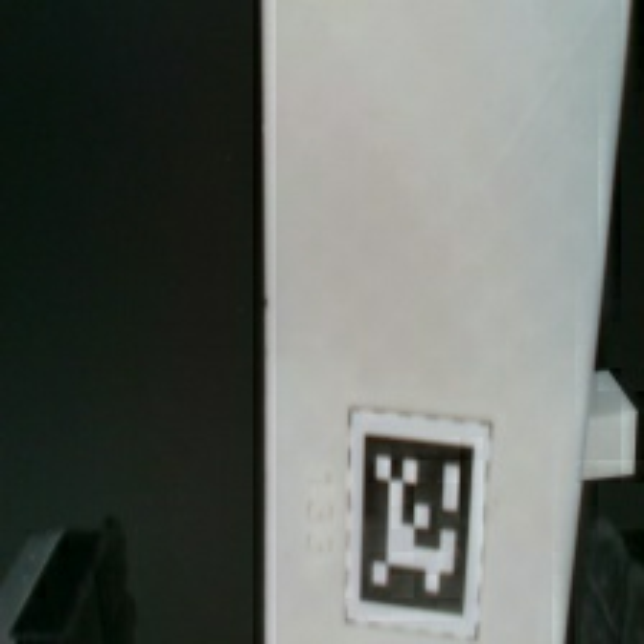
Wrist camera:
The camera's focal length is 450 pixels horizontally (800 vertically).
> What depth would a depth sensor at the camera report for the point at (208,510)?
Approximately 29.4 cm.
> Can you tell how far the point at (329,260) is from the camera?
Approximately 7.9 cm.
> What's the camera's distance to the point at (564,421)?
Approximately 8.0 cm.
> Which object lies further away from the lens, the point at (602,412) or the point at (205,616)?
The point at (205,616).
